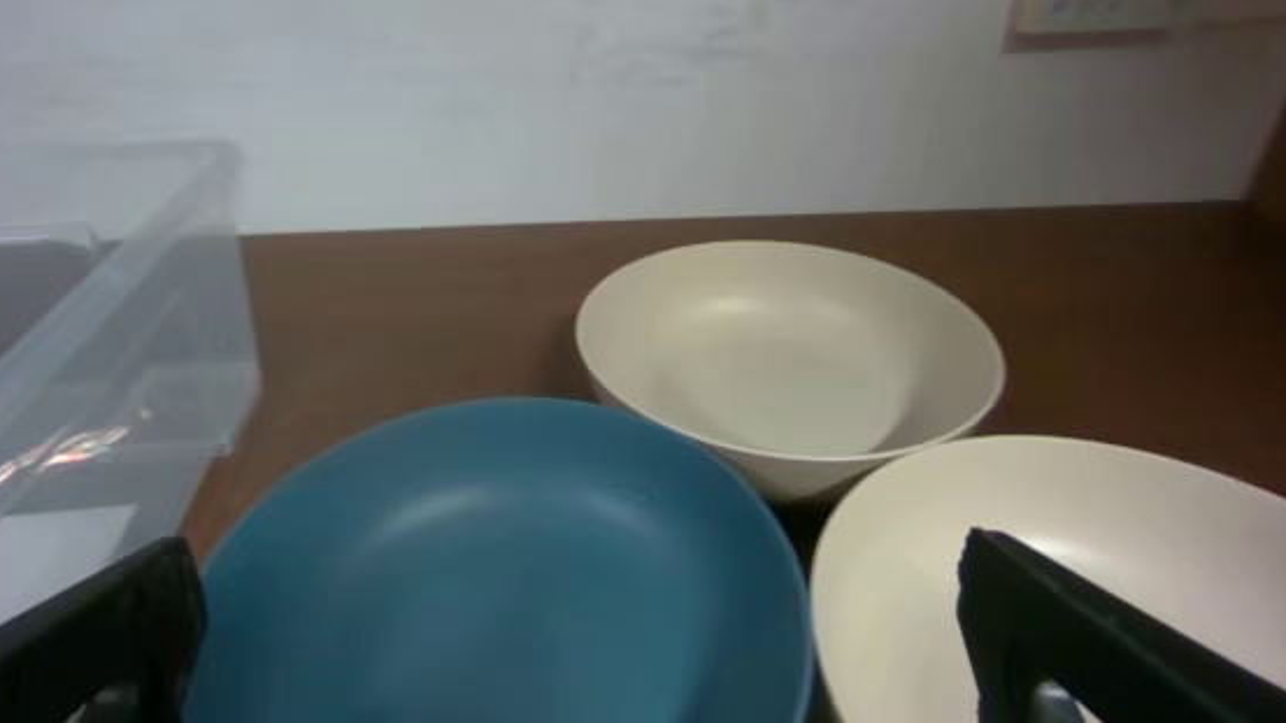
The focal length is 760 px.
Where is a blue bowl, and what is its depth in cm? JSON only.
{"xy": [515, 563], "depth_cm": 31.1}
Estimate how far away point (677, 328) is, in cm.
45.0
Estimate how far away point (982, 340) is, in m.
0.354
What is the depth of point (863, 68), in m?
0.566
